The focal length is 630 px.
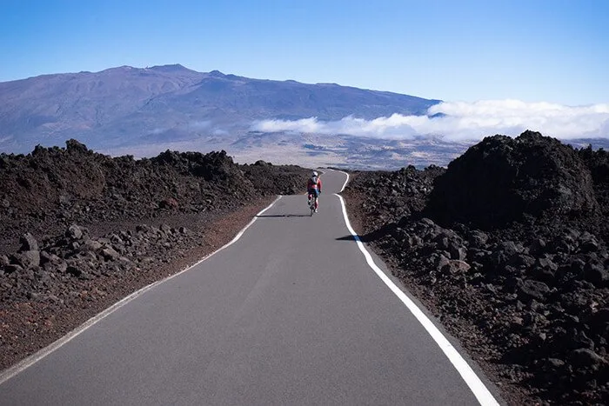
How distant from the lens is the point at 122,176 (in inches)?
1056

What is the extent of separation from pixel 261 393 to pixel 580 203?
12057mm

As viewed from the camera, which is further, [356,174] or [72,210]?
[356,174]

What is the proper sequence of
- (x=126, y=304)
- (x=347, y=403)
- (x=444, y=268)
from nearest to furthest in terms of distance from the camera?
(x=347, y=403)
(x=126, y=304)
(x=444, y=268)

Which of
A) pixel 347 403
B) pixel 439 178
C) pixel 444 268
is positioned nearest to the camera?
pixel 347 403

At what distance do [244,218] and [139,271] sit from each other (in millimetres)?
11222

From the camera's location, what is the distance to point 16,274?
10.9m

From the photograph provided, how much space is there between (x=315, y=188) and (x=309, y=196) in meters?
0.40

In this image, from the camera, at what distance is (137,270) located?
12.8 metres

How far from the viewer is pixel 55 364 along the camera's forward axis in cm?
653

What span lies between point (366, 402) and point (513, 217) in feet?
36.7

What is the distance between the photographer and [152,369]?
6.30 meters

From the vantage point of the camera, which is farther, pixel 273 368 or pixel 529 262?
pixel 529 262

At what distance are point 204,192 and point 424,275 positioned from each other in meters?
19.8

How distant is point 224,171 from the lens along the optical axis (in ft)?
113

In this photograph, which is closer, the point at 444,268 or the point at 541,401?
the point at 541,401

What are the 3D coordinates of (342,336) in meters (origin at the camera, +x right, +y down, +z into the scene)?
(0.45, 1.58, 7.49)

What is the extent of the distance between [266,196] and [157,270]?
22.0 meters

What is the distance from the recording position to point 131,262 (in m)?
13.4

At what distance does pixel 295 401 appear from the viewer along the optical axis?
5.47 m

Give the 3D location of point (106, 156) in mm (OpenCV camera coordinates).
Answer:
(-8879, -2068, 28281)

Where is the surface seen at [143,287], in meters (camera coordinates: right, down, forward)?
(-2.81, 1.47, 10.98)

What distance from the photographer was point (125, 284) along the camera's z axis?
1144cm
